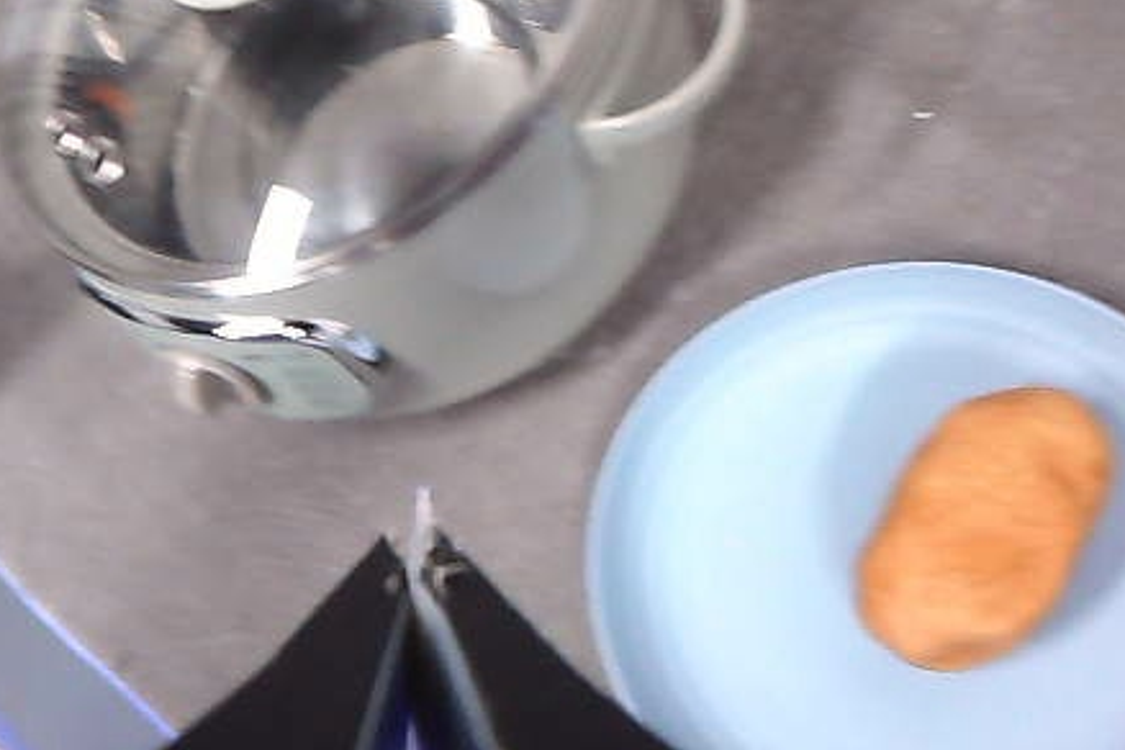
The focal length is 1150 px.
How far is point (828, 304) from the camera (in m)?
0.405
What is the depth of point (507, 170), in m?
0.343
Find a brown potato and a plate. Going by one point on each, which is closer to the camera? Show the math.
Brown potato: at (997, 502), depth ≈ 32.5 cm
Plate: at (758, 455), depth ≈ 40.7 cm
Depths: 32.5 < 40.7
Closer: brown potato
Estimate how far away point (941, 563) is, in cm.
32.5
